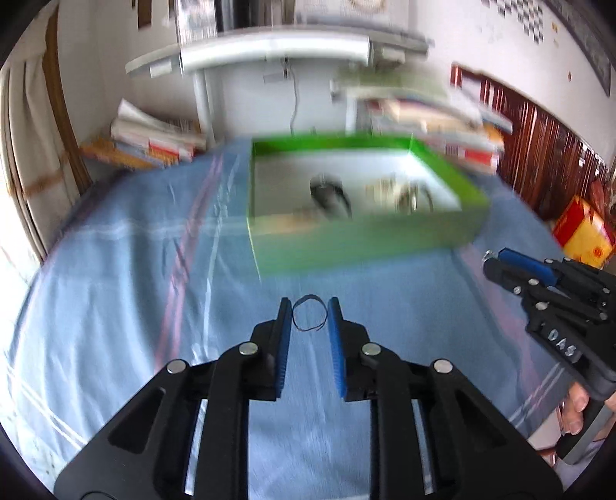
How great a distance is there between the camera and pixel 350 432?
0.135 metres

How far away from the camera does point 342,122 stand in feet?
1.884

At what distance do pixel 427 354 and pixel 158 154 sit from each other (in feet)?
1.835

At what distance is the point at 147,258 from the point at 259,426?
0.237 metres

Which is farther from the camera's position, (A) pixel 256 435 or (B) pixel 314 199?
(B) pixel 314 199

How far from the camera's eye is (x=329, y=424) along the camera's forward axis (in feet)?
0.460

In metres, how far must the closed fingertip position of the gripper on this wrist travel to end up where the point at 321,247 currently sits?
0.091

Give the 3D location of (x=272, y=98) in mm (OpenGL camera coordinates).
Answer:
(-88, 361, -503)

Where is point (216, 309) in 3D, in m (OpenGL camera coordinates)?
(-0.089, -0.064, -0.212)

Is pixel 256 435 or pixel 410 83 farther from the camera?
pixel 410 83

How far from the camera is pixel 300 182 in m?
0.346

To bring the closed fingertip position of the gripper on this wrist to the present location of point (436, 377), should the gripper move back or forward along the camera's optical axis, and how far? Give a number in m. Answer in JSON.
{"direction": "back", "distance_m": 0.072}

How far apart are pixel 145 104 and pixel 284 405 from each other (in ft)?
2.267

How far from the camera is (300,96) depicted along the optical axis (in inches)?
20.10

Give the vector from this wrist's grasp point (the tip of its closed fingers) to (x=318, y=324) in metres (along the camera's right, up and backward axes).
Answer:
(0.010, -0.037, -0.073)

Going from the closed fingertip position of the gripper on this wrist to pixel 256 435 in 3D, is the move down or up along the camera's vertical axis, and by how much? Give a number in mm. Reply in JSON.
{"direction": "down", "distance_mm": 110}

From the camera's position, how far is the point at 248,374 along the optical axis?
6.6 cm

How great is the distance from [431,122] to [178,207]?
448 millimetres

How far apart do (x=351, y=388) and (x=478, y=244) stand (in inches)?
11.98

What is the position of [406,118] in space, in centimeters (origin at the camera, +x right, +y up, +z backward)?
(16.5, 21.1, -33.1)

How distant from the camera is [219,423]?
41 mm

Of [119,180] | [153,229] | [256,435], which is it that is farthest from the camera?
[119,180]

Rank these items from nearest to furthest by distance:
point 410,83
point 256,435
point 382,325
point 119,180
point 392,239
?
1. point 256,435
2. point 382,325
3. point 392,239
4. point 410,83
5. point 119,180

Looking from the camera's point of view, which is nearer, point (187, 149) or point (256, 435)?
point (256, 435)

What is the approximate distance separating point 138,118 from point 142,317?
0.376m

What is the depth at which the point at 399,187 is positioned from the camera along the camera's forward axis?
0.294m

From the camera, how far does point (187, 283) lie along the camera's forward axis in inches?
9.10
